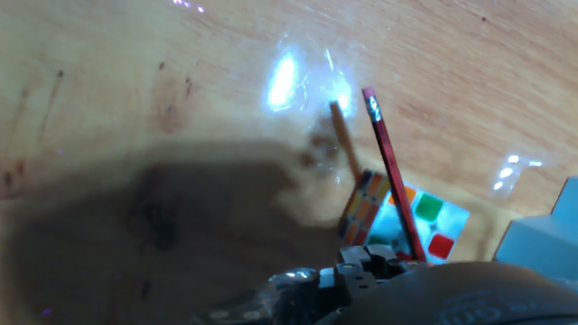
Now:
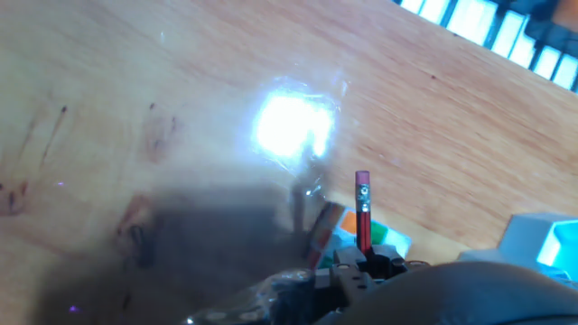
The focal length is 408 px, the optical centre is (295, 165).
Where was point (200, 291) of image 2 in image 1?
[227, 273]
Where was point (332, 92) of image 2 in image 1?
[369, 41]
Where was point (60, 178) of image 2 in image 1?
[61, 154]
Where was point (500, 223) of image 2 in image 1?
[555, 187]
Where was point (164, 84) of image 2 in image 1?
[174, 39]
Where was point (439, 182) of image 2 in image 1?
[490, 143]
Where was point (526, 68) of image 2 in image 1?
out of view
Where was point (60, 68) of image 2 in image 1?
[51, 24]
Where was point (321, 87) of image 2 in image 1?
[355, 36]
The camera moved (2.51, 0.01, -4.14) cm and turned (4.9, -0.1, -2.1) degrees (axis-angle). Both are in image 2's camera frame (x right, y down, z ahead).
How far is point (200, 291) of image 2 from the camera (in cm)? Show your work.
Same point in image 1: (227, 273)
Lens distortion: small
With the camera's turn undone = (227, 273) rotated by (-4.9, 0.1, 2.1) degrees = (221, 309)
Parallax in x = 221 - 200 = 21 px
Pixels from centre = 221 - 295 = -74 px
Depth = (focal length · move right - pixels from centre · move ahead) / parallax = (408 · 2.51 - (-74) · (-4.14)) / 21 = (1024.08 - 306.36) / 21 = 717.72 / 21 = 34.2 cm
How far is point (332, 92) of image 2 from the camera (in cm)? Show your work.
Same point in image 1: (369, 41)
Lens distortion: small
With the camera's turn undone = (369, 41) rotated by (-4.9, 0.1, 2.1) degrees = (372, 81)
Parallax in x = 372 - 332 = 40 px
Pixels from centre = 372 - 295 = 77 px
Depth = (focal length · move right - pixels from centre · move ahead) / parallax = (408 · 2.51 - 77 · (-4.14)) / 40 = (1024.08 - (-318.78)) / 40 = 1342.86 / 40 = 33.6 cm
